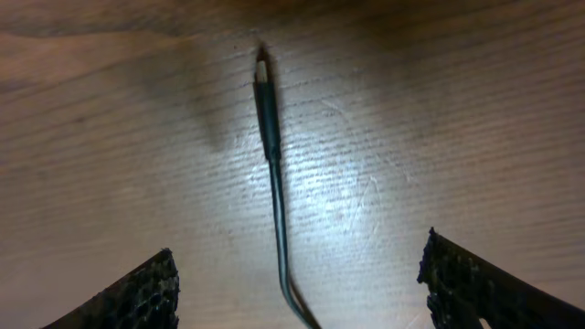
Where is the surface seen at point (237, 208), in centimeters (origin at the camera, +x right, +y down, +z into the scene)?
(-2.5, 2.2, 13.9)

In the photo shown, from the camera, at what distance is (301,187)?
5.24 inches

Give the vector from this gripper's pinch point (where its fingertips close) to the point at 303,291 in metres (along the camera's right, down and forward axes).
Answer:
(0.008, 0.038, 0.073)

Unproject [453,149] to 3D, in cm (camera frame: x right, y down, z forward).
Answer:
(6.7, -0.6, 12.1)

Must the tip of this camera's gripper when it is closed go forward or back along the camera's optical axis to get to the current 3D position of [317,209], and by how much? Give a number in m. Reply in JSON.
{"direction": "forward", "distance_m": 0.044}

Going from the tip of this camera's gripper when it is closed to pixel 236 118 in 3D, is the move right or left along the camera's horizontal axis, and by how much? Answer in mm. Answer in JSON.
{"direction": "left", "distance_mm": 21}

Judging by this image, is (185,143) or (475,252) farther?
(475,252)

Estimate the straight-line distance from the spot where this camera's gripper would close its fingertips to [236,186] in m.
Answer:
0.051

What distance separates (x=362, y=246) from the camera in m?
0.149

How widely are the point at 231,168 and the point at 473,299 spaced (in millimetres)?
95

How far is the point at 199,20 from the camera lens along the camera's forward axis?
3.93 inches

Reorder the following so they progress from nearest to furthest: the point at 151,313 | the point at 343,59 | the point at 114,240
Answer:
1. the point at 151,313
2. the point at 343,59
3. the point at 114,240

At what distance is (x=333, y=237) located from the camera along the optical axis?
147 mm

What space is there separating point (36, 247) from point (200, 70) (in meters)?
0.138

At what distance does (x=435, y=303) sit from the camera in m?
0.075

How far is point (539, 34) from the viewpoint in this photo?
9.9 cm

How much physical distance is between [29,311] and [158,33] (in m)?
0.197

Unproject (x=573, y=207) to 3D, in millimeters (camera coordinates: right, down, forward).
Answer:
(130, 21, 135)

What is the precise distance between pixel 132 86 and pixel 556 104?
0.159m

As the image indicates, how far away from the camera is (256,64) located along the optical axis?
0.347ft

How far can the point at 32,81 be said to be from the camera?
0.365ft

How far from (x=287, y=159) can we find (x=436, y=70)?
0.215 feet

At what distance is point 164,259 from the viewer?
0.090m

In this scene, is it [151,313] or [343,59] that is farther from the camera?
[343,59]

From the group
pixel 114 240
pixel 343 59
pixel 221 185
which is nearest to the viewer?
pixel 343 59

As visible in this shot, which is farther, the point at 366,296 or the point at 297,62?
the point at 366,296
